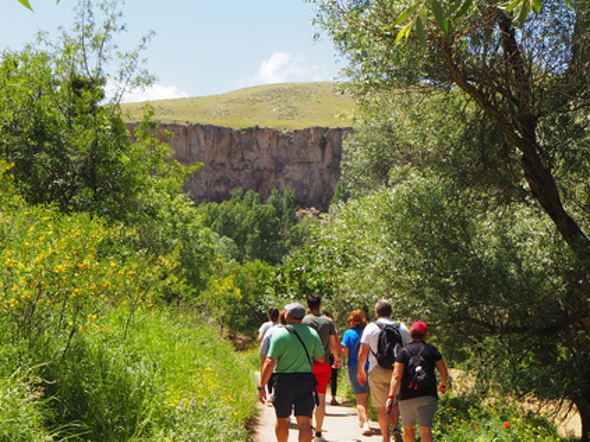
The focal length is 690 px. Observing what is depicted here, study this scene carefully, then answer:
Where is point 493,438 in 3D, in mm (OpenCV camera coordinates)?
(2082, 2286, 6982)

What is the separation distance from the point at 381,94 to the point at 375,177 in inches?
404

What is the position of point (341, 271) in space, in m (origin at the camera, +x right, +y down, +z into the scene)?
(1.20, 1.31, 17.76)

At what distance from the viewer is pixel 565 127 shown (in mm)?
9812

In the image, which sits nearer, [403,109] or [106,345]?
[106,345]

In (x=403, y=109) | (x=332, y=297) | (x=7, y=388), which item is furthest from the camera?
(x=332, y=297)

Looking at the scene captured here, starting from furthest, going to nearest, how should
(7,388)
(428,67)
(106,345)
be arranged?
(428,67) > (106,345) > (7,388)

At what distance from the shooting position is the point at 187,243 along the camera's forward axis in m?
26.9

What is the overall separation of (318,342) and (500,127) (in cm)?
456

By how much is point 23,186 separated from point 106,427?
37.0ft

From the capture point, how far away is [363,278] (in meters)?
11.3

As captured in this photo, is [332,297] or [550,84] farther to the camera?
[332,297]

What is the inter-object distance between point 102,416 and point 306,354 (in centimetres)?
227

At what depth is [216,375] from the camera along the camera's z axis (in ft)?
32.7

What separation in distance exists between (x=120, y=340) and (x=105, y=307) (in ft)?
1.49

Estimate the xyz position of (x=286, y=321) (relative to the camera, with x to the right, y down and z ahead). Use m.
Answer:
(-0.09, 1.13, 7.70)

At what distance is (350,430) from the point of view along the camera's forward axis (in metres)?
10.7

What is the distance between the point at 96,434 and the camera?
20.0ft

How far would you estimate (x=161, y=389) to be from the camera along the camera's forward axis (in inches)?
281

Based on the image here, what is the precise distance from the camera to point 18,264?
606cm

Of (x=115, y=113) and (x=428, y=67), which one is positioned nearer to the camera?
(x=428, y=67)

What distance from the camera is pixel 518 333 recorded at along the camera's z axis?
32.8 ft

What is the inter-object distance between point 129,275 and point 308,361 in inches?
101
